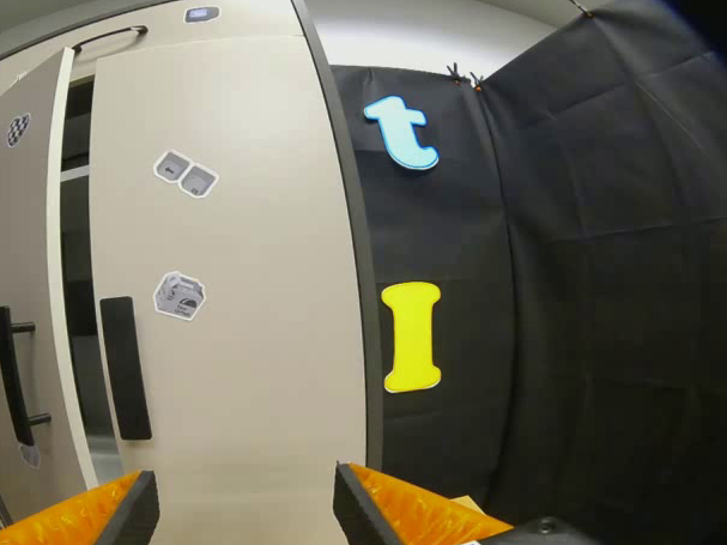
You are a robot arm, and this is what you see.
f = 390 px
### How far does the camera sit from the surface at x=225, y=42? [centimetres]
37.3

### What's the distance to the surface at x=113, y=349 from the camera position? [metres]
0.302

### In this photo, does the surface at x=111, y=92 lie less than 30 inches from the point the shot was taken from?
Yes

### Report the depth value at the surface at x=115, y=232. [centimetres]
32.6

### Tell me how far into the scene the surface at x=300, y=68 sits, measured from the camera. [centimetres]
38.2

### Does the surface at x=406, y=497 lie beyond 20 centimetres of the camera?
No

